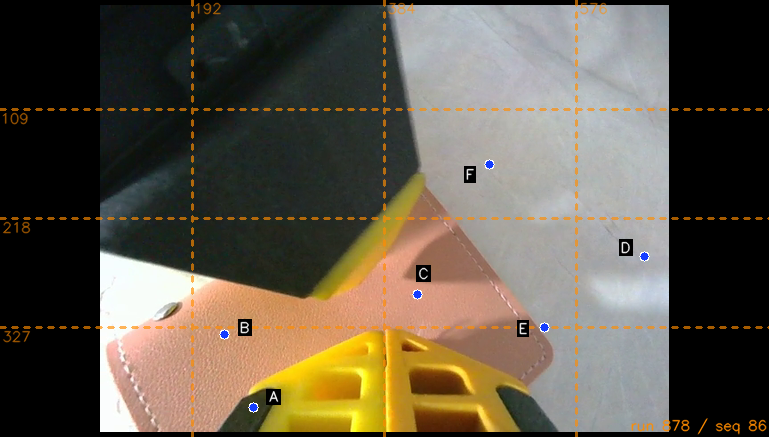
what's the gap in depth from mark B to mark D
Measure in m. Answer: 0.033m
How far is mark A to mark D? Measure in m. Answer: 0.153m
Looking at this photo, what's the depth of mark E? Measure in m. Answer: 0.125m
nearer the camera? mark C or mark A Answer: mark A
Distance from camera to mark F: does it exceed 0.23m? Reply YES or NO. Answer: NO
